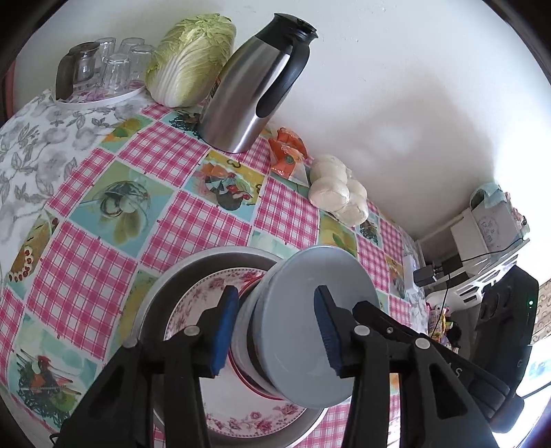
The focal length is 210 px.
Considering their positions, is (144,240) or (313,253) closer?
(313,253)

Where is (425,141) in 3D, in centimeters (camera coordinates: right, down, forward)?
(44.2, -27.9, 45.5)

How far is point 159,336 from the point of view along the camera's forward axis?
14.1 centimetres

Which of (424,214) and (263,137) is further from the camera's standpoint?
(424,214)

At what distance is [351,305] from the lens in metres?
0.162

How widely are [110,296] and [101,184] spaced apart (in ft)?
0.512

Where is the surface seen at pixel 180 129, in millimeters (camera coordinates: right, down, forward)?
(-180, -204, 337)

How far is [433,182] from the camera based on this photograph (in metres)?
0.554

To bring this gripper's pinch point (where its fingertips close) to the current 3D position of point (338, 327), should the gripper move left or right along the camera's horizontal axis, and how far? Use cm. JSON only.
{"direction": "right", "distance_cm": 2.7}

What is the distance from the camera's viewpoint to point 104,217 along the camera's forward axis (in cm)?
20.3

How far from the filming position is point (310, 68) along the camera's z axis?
1.223 ft

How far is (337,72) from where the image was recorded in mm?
369

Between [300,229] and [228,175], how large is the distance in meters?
0.159

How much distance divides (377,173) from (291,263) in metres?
0.589

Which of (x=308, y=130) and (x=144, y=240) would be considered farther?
(x=308, y=130)

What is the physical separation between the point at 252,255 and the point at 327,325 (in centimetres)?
14.8

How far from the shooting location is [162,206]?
0.845ft

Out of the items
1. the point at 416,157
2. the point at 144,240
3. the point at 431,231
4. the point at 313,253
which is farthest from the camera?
the point at 431,231

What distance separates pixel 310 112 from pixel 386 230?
0.411m

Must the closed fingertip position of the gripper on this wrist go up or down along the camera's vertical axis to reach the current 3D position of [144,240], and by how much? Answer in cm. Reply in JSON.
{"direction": "up", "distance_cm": 3.1}

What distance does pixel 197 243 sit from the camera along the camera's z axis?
0.266m

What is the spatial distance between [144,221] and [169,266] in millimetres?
69

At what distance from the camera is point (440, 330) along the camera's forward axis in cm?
49.7

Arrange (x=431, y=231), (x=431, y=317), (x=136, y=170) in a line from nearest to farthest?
1. (x=136, y=170)
2. (x=431, y=317)
3. (x=431, y=231)

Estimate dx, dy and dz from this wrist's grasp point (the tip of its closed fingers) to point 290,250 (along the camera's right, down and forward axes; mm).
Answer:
(26, -13, 217)

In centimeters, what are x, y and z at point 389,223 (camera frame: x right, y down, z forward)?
(37.5, -4.3, 61.9)

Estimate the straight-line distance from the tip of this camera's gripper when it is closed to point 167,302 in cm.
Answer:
9.8
